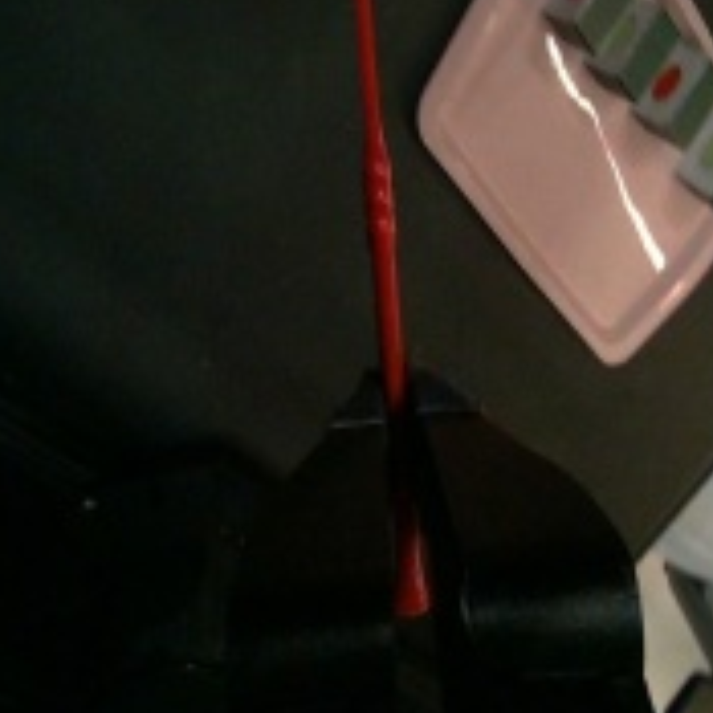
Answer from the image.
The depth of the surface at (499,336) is 43 centimetres.
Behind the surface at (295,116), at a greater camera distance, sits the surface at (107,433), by 6 centimetres.
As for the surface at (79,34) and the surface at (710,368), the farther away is the surface at (710,368).
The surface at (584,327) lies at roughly 42 centimetres from the camera.
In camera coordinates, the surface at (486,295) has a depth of 41 centimetres.
